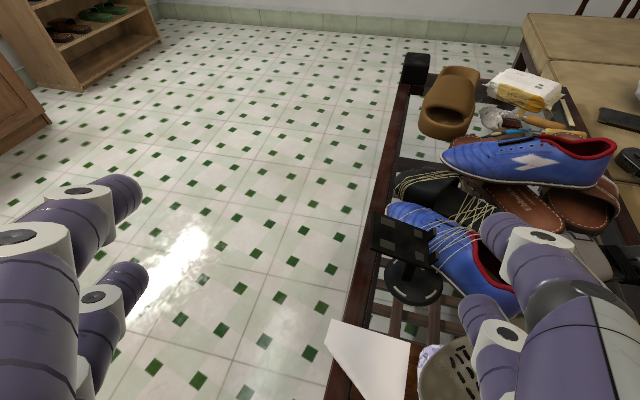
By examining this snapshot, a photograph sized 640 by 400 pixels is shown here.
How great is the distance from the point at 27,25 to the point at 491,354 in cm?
224.5

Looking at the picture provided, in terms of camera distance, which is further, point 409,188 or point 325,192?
point 325,192

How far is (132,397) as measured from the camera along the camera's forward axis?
73.5cm

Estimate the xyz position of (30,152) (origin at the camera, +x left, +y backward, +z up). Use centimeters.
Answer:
(131.0, -139.1, 21.5)

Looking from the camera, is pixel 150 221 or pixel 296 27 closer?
pixel 150 221

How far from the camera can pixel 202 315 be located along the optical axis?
86.6cm

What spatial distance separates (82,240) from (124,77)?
2208 mm

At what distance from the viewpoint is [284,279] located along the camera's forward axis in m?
0.94

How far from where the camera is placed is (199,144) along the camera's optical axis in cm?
140.2

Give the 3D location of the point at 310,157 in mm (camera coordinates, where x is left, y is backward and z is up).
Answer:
(41, -1321, 183)

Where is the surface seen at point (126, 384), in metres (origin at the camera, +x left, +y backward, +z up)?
(0.474, -0.754, -0.452)

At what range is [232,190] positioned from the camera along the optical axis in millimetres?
1197

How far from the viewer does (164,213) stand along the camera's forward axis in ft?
3.69

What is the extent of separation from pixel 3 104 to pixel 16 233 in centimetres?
182.6

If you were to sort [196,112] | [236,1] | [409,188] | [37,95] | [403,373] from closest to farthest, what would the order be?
1. [403,373]
2. [409,188]
3. [196,112]
4. [37,95]
5. [236,1]

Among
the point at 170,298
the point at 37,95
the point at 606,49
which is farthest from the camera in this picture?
the point at 37,95

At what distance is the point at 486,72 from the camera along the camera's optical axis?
1807 mm

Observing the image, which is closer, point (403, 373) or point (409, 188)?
point (403, 373)

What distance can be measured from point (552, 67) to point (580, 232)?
2.586ft

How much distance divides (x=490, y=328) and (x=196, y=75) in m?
2.07

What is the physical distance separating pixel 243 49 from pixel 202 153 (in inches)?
44.36

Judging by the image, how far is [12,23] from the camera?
152.9 centimetres

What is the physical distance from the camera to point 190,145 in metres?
1.40
